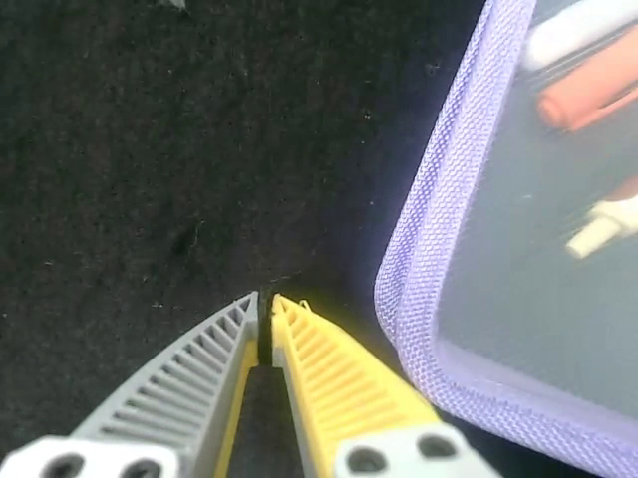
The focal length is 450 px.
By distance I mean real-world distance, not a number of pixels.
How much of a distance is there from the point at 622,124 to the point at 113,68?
0.16 metres

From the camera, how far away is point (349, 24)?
5.57 inches

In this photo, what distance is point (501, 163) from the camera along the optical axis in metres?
0.14

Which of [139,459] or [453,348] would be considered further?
[453,348]

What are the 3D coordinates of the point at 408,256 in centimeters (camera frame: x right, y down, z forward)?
(3.0, 0.7, 13.4)

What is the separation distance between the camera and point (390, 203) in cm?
13.8

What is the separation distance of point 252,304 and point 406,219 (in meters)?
0.05

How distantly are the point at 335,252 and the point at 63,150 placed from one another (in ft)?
0.30

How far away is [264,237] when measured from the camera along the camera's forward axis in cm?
13.9

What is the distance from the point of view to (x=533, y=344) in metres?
0.13

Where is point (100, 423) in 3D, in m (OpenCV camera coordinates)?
(-0.037, 0.034, 0.081)

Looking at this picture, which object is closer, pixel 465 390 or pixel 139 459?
pixel 139 459

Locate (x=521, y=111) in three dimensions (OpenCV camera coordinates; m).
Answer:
(0.064, -0.037, 0.136)

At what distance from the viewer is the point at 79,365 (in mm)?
142

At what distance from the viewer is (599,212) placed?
13.4cm

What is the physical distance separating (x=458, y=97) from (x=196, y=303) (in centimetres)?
10.0

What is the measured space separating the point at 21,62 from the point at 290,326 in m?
0.12

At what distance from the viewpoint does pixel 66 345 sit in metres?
0.14

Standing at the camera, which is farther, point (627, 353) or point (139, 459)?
point (627, 353)

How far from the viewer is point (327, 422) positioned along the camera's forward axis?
0.09 meters

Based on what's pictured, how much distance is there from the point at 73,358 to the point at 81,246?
35 millimetres
